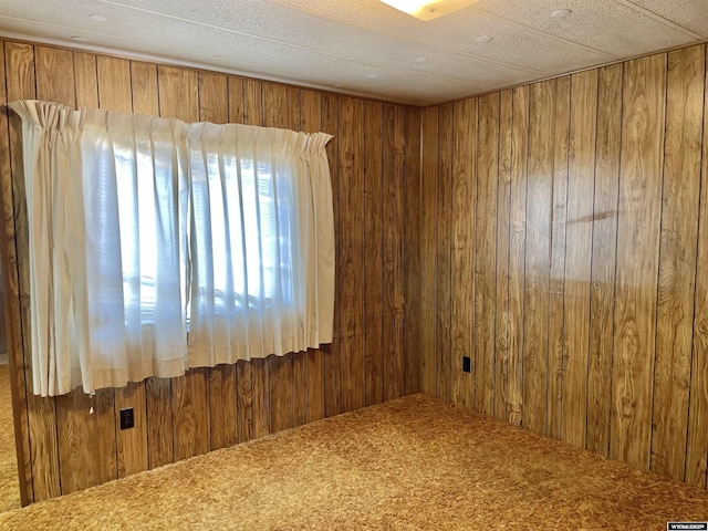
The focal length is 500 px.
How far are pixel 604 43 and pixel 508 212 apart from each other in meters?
1.25

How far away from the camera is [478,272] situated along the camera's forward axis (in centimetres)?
377

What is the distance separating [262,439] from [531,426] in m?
1.84

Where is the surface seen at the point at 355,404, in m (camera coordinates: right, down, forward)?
(0.01, 1.07, 3.88)

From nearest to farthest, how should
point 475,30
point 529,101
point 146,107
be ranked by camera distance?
1. point 475,30
2. point 146,107
3. point 529,101

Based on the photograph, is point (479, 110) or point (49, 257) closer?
point (49, 257)

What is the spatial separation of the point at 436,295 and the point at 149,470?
2.40 m

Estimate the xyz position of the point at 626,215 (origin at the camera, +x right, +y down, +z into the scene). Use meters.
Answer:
(1.56, -0.29, 2.88)

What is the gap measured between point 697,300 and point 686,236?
0.34 meters

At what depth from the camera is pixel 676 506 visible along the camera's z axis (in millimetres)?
2518

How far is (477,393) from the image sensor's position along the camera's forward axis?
3.83 metres

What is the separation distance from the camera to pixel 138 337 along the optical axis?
2773 mm

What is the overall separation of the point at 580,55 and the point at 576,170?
0.68 metres

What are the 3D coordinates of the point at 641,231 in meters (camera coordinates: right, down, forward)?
(1.61, -0.19, 2.83)

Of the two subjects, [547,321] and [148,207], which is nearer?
[148,207]

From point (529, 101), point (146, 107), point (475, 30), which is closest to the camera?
point (475, 30)

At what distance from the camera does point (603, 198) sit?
2990 mm

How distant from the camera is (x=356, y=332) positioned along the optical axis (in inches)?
151

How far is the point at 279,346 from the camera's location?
3.31m

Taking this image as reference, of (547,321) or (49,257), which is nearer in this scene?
(49,257)

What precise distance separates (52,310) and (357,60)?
6.85 ft

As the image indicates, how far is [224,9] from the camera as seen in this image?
2.12 meters

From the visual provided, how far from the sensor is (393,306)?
13.3 feet
